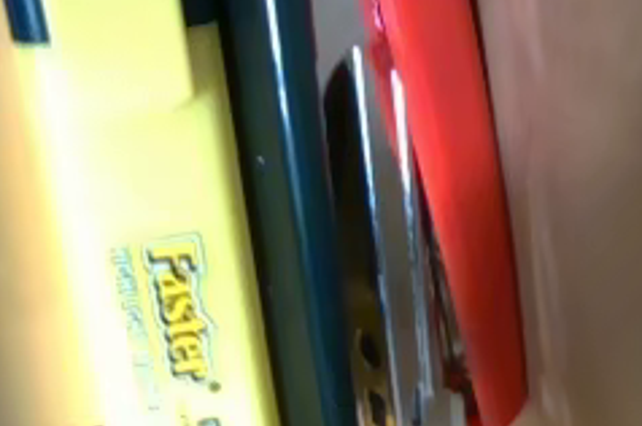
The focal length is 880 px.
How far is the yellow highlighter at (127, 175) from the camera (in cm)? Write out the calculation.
Real span ~ 2.2 cm
Edges: (56, 192), (232, 152)
Span in the image = sqrt((232 - 56)**2 + (192 - 152)**2) = 180 px
Depth = focal length * real span / span in the image = 880 * 2.2 / 180 = 10.8 cm
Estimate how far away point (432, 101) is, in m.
0.123
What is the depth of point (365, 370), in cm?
14.2
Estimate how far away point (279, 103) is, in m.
0.112
